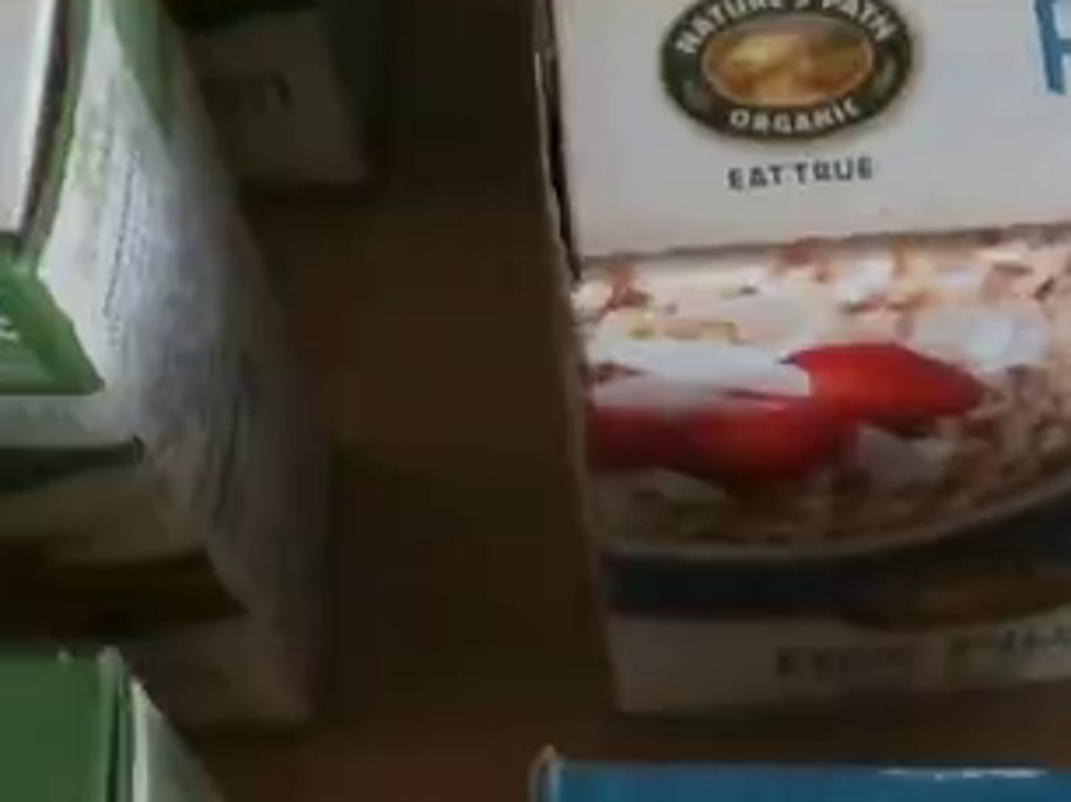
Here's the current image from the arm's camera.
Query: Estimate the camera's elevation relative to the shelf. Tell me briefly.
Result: The lens's height over the shelf is 41.3 centimetres.
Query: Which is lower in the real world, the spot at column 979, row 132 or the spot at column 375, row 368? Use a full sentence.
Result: The one that's lower is the spot at column 375, row 368.
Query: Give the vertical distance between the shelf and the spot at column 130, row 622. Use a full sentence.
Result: Relative to the shelf, the height of the spot at column 130, row 622 is 7.7 centimetres.
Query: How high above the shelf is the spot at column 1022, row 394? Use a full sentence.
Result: The spot at column 1022, row 394 is 16.2 centimetres above the shelf.
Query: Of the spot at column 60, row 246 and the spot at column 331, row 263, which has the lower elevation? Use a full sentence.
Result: Of the spot at column 60, row 246 and the spot at column 331, row 263, the spot at column 331, row 263 is lower.
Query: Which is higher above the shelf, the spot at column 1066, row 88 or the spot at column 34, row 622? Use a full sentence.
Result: Of the spot at column 1066, row 88 and the spot at column 34, row 622, the spot at column 1066, row 88 is higher.
